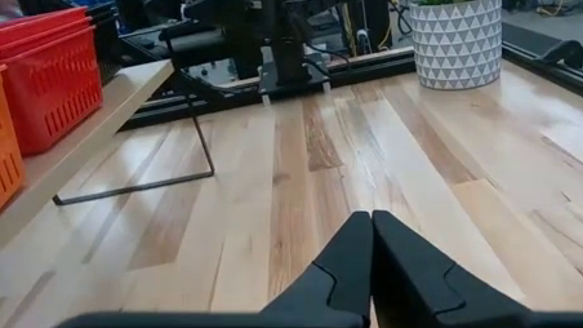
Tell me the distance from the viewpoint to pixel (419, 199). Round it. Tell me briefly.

36cm, roughly.

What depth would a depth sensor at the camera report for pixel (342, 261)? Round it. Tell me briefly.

7cm.

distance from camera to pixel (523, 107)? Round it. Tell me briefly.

About 48cm.

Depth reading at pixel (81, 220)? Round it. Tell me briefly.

I'd estimate 47cm.

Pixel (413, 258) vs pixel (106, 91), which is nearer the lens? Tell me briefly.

It looks like pixel (413, 258) is nearer.

